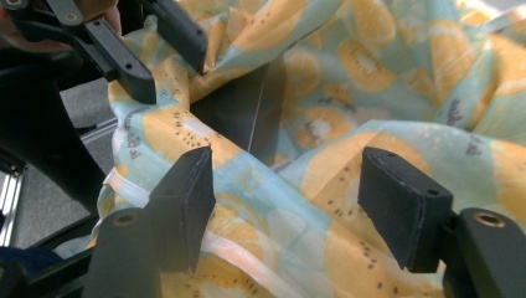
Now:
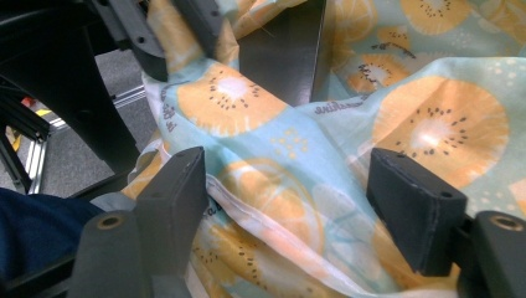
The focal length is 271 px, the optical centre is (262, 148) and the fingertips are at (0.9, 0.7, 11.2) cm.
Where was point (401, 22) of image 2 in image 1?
[344, 79]
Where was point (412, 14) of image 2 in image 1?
[352, 73]
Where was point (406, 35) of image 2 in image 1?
[348, 90]
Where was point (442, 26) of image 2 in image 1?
[377, 86]
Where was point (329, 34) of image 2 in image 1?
[278, 89]
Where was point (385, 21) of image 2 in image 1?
[330, 77]
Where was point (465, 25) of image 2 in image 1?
[395, 87]
